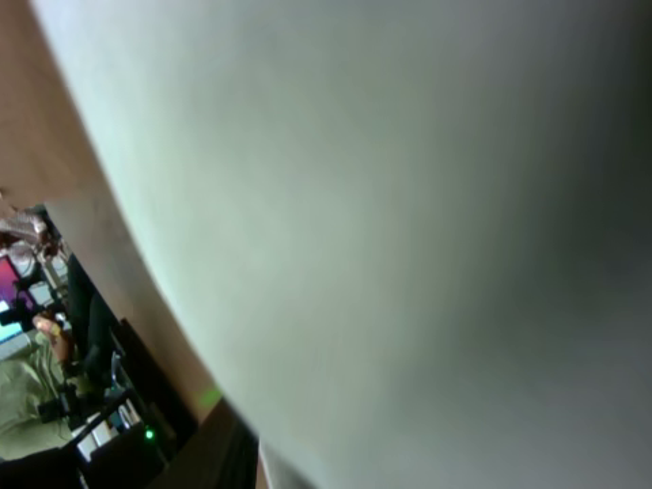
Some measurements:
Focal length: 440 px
closer one (the point at x=151, y=381, the point at x=213, y=443): The point at x=213, y=443
the point at x=165, y=466 depth value: 373 mm
camera range to the point at x=75, y=224: 436 mm
measured depth of the point at x=122, y=378: 419 mm
